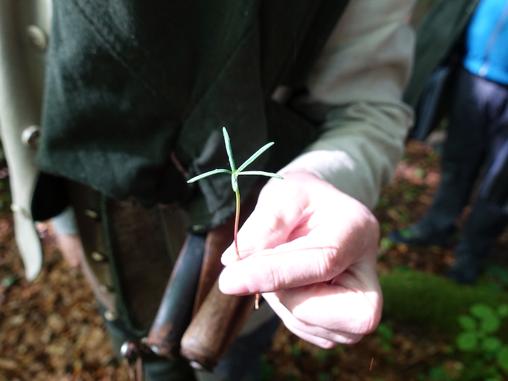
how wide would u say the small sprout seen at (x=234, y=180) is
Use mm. About 48mm across.
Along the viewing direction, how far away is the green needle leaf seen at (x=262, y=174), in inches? 9.2in from the camera.
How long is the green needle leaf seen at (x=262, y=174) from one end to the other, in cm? About 2.2cm.
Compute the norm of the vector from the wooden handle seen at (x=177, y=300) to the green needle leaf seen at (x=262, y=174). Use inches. 5.9in
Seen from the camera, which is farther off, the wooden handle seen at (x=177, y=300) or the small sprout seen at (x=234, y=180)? The wooden handle, it's more distant.
